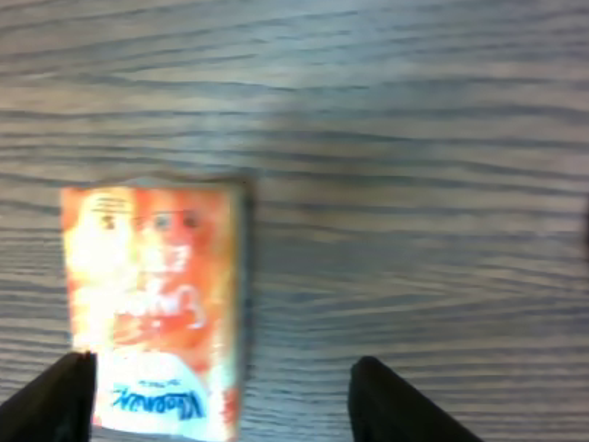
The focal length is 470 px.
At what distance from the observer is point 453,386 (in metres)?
0.162

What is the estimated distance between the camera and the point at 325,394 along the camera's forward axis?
163mm

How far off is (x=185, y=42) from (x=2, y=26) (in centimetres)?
6.3

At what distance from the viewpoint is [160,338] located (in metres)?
0.132

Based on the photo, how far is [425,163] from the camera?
0.491 feet

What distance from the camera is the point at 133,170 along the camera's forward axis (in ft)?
0.492

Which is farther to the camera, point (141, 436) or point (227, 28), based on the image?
point (141, 436)

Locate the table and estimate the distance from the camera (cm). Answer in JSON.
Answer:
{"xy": [421, 119], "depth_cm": 14.7}

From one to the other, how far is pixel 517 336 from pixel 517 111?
6.9 centimetres

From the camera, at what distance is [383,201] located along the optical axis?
0.152 metres

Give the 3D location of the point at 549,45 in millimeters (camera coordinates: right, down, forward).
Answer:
(72, -50, 144)

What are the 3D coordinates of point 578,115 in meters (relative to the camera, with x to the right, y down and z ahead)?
(0.081, -0.031, 0.147)

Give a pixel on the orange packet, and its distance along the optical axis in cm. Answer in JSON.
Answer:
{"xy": [153, 308], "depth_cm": 13.0}

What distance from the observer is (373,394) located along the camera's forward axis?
8.4 cm

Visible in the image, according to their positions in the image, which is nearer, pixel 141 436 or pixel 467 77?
pixel 467 77

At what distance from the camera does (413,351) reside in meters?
0.160

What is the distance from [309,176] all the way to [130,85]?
65 millimetres

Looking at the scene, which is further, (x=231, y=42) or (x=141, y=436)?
(x=141, y=436)
